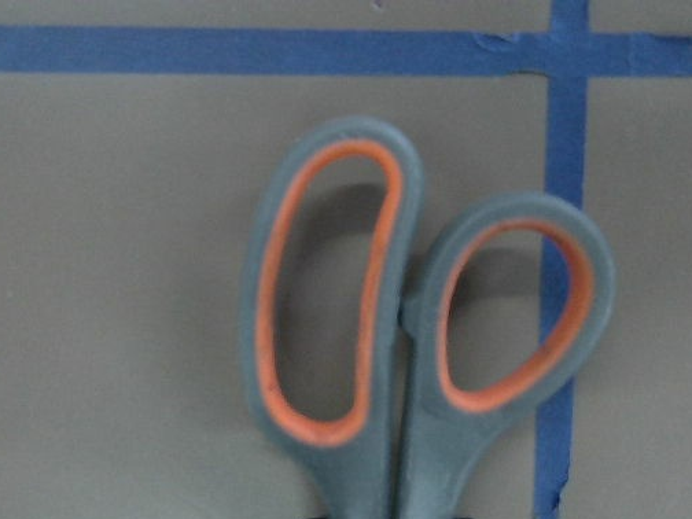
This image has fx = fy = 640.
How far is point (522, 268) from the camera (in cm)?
15.8
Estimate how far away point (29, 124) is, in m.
0.145
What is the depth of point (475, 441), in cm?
15.2
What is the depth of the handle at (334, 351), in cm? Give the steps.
Actual size ≈ 3.5 cm
Edge pixels: (242, 342), (391, 357)
Size in pixels = √((391 − 242)² + (357 − 342)²) = 150 px
Distance from the camera = focal length × actual size ÷ size in pixels = 640 × 3.5 ÷ 150 = 14.9 cm
